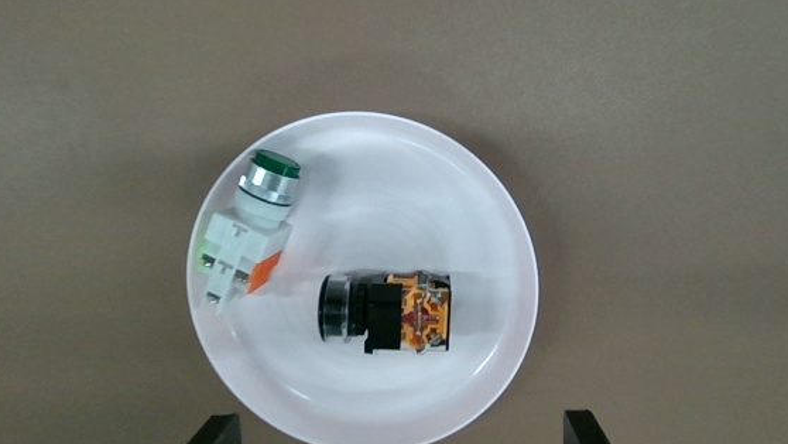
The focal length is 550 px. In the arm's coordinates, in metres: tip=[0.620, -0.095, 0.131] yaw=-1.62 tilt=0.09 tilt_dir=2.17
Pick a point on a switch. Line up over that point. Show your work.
Switch: at (389, 313)
Going straight down, the gripper lands at: (429, 303)
Offset right in the image: about -0.020 m
Offset up in the image: about -0.004 m
Image right, in the arm's axes = (cos(yaw), sin(yaw)) = (cos(-1.62), sin(-1.62)) = (-0.049, -0.999)
Image up, in the arm's axes = (-sin(yaw), cos(yaw)) = (0.999, -0.049)
Move = offset right * image right + offset up * image up = -0.020 * (-0.049, -0.999) + (-0.004) * (0.999, -0.049) = (-0.003, 0.020) m
Target = tip + move = (0.620, -0.095) + (-0.003, 0.020) = (0.617, -0.075) m
Length of the move = sqrt((-0.003)^2 + 0.020^2) = 0.02022 m
Lined up before the move (within 0.02 m)? 0.02022 >= 0.02, so no
